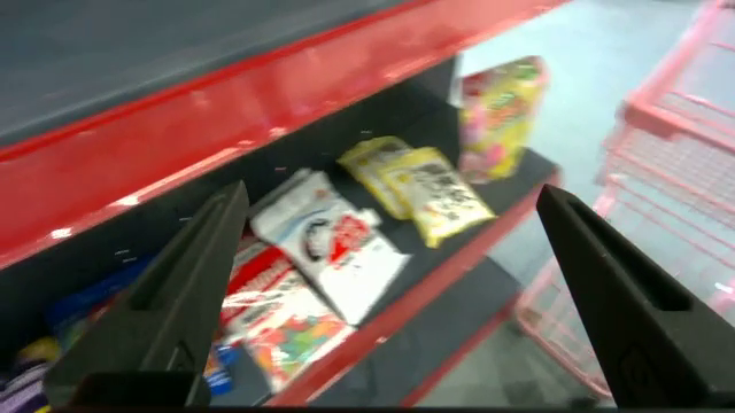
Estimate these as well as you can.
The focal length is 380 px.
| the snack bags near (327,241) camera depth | 56.7 centimeters |
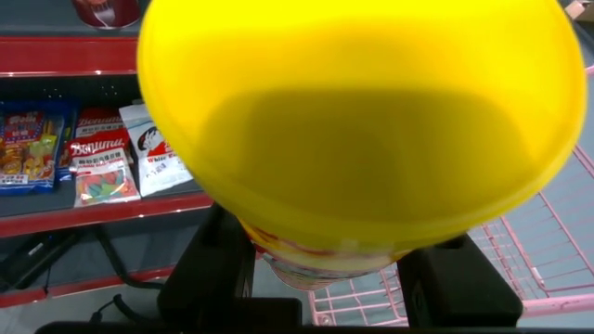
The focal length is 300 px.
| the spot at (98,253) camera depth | 97.6 centimeters |
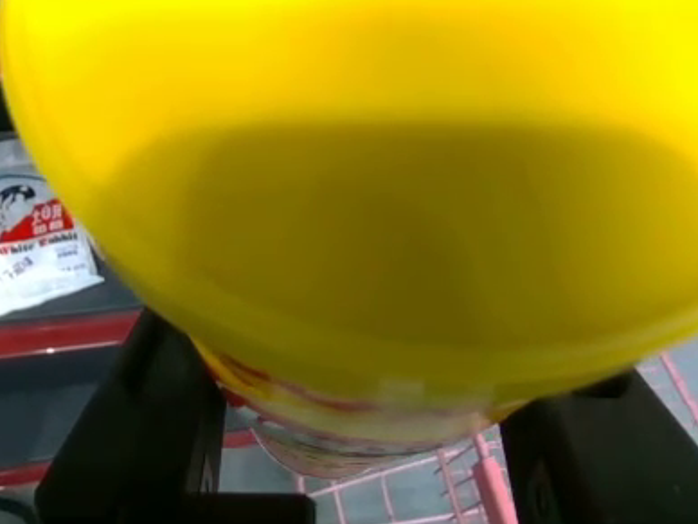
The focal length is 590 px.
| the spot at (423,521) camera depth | 112.9 centimeters |
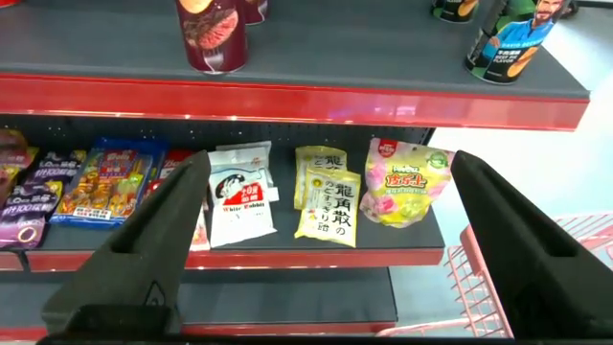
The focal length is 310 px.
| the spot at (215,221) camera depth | 67.1 centimeters |
